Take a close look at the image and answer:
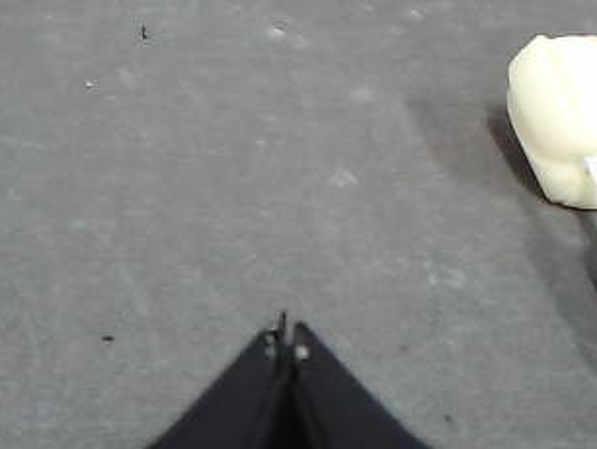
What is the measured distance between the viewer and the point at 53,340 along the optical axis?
0.958 ft

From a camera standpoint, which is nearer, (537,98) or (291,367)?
(291,367)

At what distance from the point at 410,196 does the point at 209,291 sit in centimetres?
11.1

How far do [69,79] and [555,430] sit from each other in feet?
0.923

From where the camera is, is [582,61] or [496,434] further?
[582,61]

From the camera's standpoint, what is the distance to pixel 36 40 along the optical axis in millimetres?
466

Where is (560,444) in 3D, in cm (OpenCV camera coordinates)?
(8.2, 6.8, 28.3)

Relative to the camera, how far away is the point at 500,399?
11.60 inches

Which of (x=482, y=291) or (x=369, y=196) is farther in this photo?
(x=369, y=196)

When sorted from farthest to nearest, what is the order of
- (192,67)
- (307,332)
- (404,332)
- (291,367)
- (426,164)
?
(192,67) > (426,164) > (404,332) > (307,332) > (291,367)

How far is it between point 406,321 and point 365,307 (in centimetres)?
1.5

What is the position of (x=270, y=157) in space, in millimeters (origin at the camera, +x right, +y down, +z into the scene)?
(-13, -31, 400)

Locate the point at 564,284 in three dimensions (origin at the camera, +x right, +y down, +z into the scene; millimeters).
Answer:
(104, 23, 349)

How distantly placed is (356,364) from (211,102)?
0.183 meters

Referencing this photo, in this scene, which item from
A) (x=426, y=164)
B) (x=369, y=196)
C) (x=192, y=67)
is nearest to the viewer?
(x=369, y=196)

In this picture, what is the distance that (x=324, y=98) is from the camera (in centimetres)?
45.0

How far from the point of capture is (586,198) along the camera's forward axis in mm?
386

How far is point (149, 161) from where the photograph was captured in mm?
385

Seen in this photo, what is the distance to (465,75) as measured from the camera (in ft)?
1.613

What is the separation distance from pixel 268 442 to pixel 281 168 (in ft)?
0.951

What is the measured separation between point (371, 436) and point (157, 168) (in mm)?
296

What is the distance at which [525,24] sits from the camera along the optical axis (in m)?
0.559

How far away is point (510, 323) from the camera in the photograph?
0.326 meters
